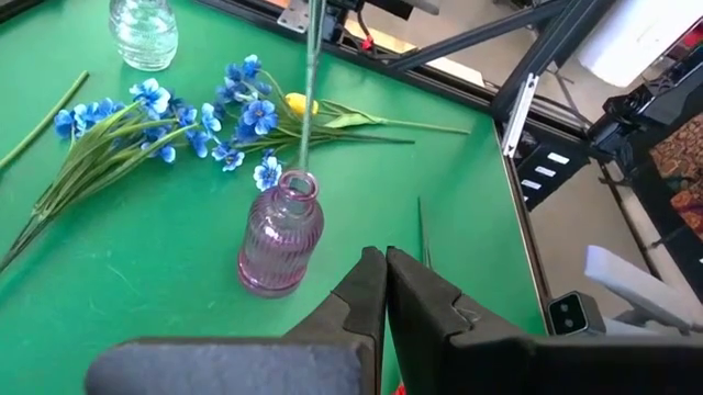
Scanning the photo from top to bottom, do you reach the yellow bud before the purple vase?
yes

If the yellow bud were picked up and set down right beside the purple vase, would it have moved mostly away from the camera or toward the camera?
toward the camera

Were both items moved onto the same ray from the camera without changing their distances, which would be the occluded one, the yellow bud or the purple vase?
the yellow bud

